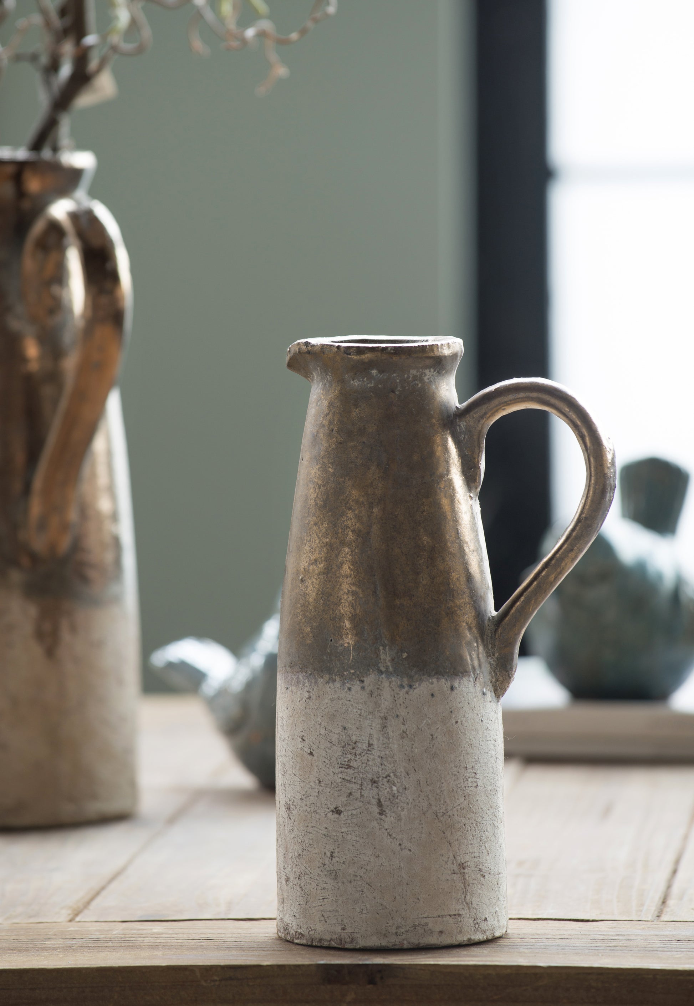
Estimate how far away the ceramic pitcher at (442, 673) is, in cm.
151.3
